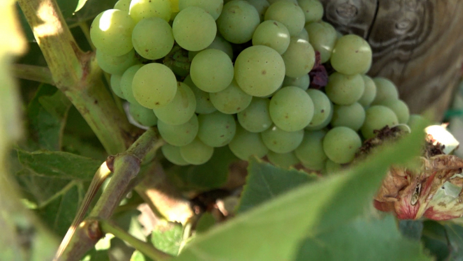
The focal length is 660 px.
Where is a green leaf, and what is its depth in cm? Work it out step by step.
Position in the image: (59, 164)
Opposite edges: (18, 158), (96, 170)
Size in the image = √((96 − 18)² + (170 − 158)²) = 79 px
Actual size ≈ 2.4 cm
Depth = focal length × actual size / size in the image = 660 × 2.4 / 79 = 20.1 cm
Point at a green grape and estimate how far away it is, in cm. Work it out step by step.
Position in the image: (259, 71)
Opposite edges: (246, 48), (272, 93)
Size in the image = √((272 − 246)² + (93 − 48)²) = 52 px
Actual size ≈ 1.5 cm
Depth = focal length × actual size / size in the image = 660 × 1.5 / 52 = 19.0 cm
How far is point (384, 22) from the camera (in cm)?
23.6
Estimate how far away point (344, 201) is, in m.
0.129
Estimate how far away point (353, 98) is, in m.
0.215
